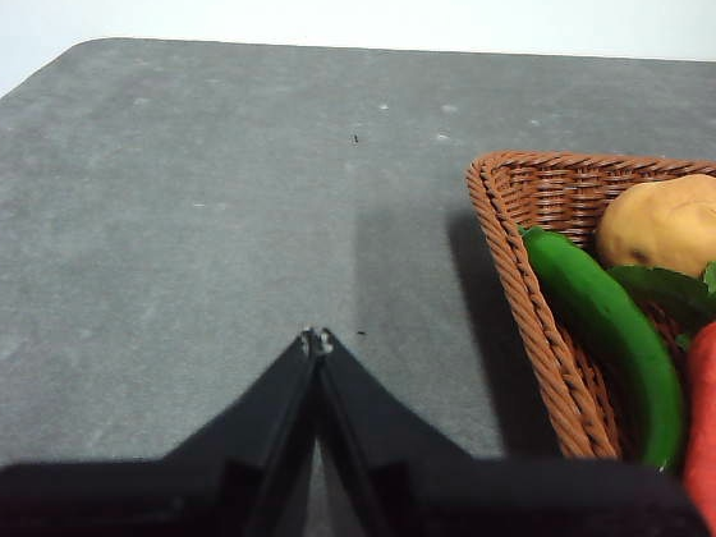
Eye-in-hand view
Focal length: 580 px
Question: For the shortest reach from an image edge to the green pepper at (611, 329), should the arm enter from the right or left edge?
Answer: right

Question: Would you need to subtract from the wicker basket at (558, 191)'s x-coordinate to reach the centre's x?
Answer: yes

